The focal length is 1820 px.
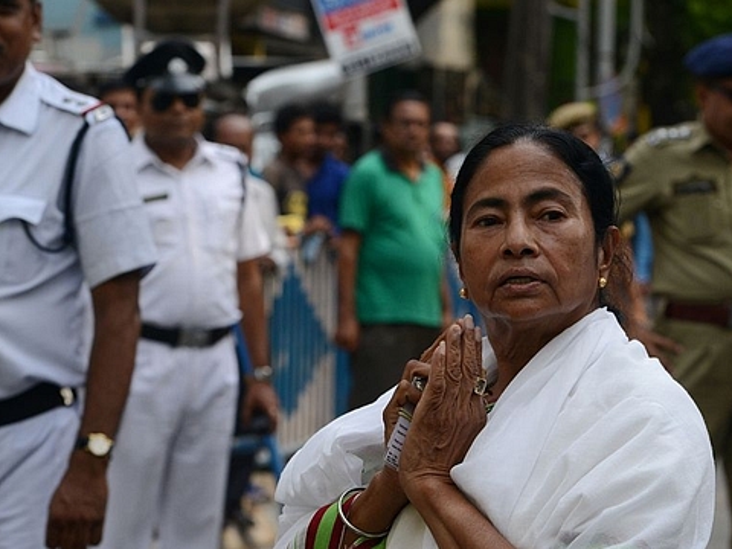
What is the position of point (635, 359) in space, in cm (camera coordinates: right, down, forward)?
(43, 14, 292)

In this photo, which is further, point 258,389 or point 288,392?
point 288,392

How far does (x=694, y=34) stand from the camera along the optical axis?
29346 mm

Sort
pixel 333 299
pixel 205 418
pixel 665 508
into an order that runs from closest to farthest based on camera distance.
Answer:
1. pixel 665 508
2. pixel 205 418
3. pixel 333 299

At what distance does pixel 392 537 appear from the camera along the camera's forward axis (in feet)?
10.0

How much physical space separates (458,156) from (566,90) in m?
17.9

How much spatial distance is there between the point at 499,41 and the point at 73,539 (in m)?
32.3

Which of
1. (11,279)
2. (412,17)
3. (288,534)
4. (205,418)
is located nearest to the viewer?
(288,534)

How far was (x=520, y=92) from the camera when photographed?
49.7 feet

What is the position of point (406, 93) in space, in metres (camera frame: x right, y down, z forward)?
(0.20, -0.89, 8.98)

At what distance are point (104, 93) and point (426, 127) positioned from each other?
5.04ft

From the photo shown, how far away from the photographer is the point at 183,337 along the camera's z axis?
620cm

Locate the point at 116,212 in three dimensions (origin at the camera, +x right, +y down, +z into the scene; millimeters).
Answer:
(-600, -149, 4381)

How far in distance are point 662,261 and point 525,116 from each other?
7.76m

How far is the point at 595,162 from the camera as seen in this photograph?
3113mm

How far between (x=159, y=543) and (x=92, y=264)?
7.28ft

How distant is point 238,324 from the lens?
7092 millimetres

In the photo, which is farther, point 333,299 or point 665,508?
point 333,299

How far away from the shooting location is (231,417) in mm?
6409

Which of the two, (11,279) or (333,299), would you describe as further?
(333,299)

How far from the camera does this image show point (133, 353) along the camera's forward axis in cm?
444

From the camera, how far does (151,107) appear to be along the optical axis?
21.1 ft

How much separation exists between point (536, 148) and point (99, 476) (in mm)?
1636
